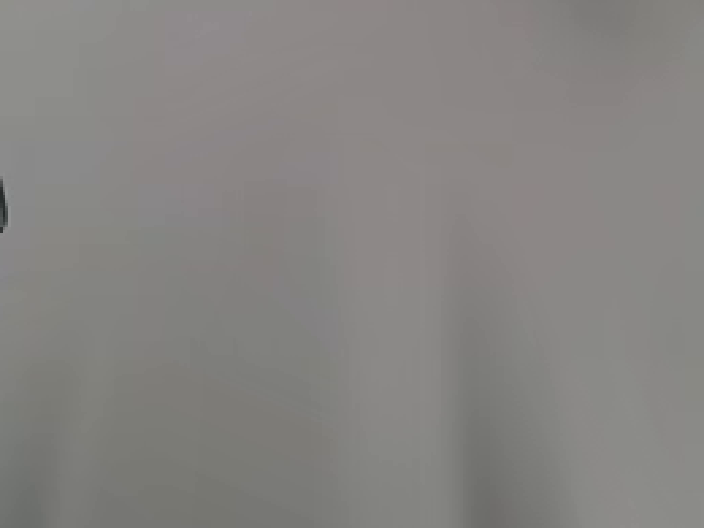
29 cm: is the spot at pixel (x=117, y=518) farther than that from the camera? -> no
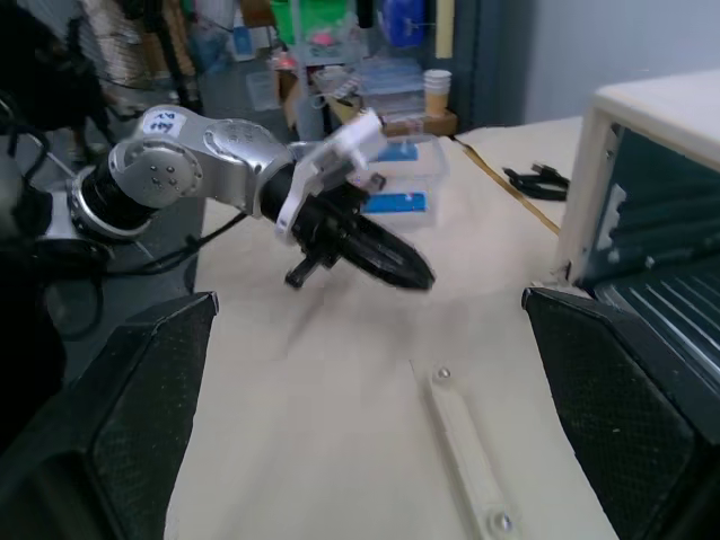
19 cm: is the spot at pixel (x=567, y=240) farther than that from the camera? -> yes
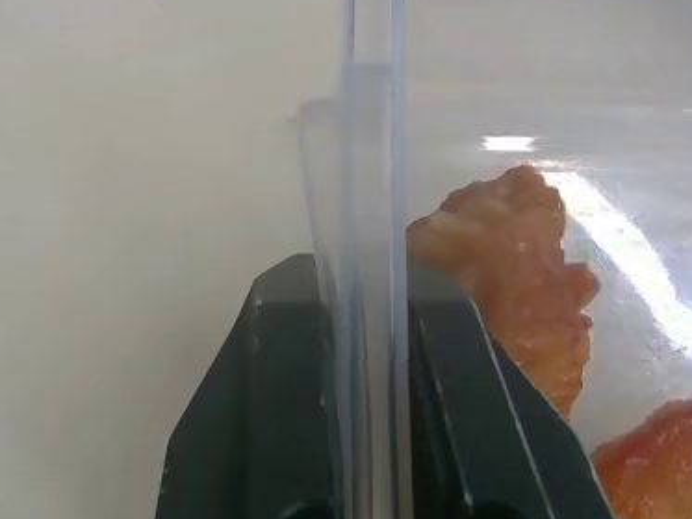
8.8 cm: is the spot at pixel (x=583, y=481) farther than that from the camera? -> no
